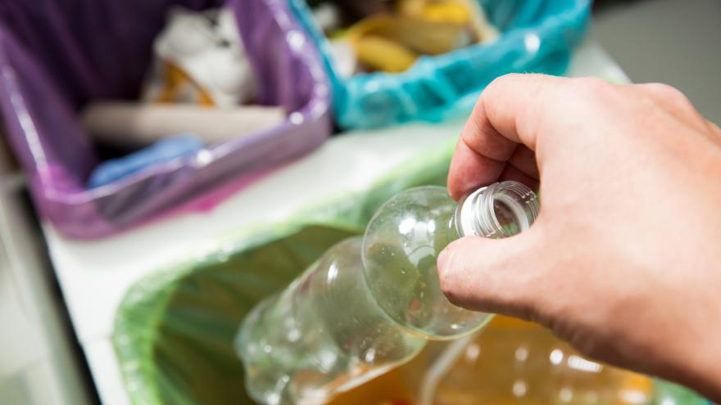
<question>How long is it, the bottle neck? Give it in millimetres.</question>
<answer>42</answer>
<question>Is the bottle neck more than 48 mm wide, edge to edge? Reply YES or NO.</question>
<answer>NO</answer>
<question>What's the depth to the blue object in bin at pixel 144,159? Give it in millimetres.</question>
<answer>788</answer>
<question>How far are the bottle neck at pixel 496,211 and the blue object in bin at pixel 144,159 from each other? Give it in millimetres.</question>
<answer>391</answer>
